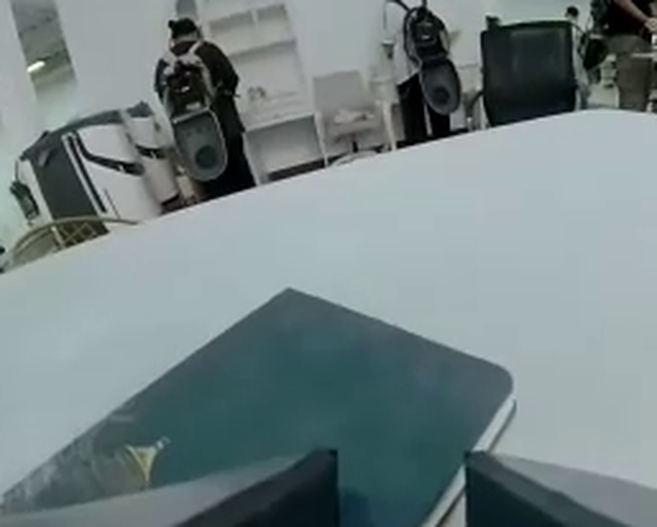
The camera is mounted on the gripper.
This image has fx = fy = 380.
the surface at (318, 31) depth value = 3.2 meters
the surface at (88, 34) camera range = 3.0 meters
camera range to the surface at (377, 31) = 3.3 meters
the surface at (93, 75) z-depth = 3.2 meters
more distant of the surface at (520, 65) / the surface at (292, 65) = The surface at (292, 65)
the surface at (134, 26) depth = 3.0 meters
range the surface at (292, 65) to the surface at (377, 31) = 0.9 meters
